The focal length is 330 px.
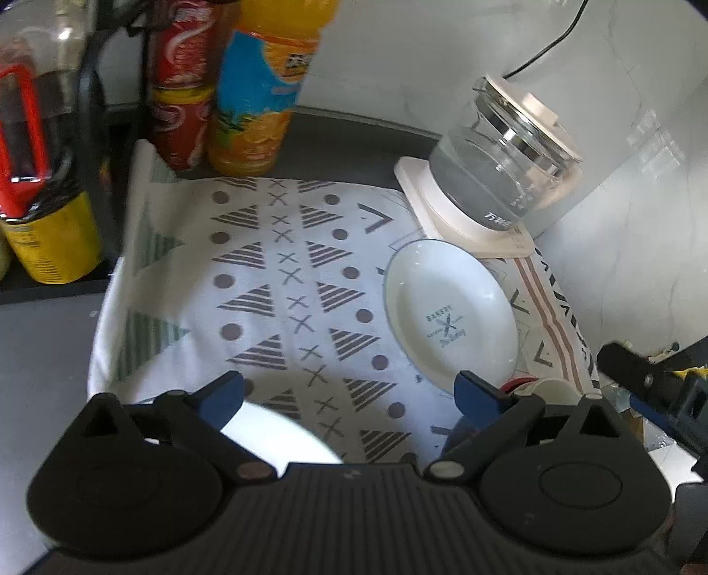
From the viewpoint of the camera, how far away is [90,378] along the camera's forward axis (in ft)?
0.574

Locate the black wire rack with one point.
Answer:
(95, 146)

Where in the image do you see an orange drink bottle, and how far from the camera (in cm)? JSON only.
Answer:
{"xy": [261, 89], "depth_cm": 24.2}

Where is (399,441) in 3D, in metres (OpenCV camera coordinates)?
(0.043, 0.128, 0.267)

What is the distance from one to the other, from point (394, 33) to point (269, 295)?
33.7 centimetres

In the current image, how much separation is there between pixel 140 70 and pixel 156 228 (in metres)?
0.171

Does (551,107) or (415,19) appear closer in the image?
(415,19)

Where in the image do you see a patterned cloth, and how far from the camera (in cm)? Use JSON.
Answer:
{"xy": [283, 283], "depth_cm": 29.6}

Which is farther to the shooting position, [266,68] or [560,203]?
[560,203]

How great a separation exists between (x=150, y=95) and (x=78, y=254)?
17.5 centimetres

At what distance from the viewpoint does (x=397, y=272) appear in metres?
0.324

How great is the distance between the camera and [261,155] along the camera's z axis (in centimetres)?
31.6

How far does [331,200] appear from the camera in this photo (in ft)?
1.205

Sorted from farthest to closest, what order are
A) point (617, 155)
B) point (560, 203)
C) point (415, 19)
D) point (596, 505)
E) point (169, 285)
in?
point (560, 203)
point (617, 155)
point (415, 19)
point (169, 285)
point (596, 505)

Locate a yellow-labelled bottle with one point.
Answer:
(48,230)

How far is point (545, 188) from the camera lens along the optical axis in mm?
322

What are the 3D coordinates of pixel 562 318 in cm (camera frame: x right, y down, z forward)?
(34.9, 3.8, 46.2)

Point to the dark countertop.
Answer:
(40, 354)

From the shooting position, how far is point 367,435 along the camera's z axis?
0.850 ft

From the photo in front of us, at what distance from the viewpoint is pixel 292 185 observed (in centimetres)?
35.2

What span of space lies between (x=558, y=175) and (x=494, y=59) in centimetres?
20.9

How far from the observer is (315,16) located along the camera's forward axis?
0.197 meters
